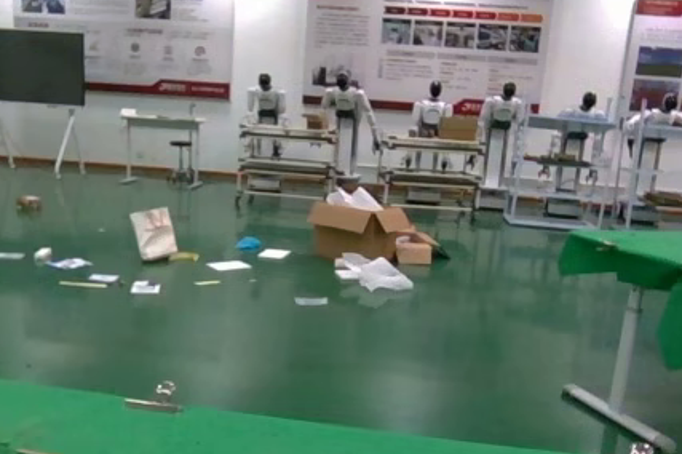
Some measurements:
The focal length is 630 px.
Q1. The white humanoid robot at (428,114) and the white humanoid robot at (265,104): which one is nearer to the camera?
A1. The white humanoid robot at (428,114)

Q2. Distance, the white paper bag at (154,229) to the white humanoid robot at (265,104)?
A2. 279.4 cm

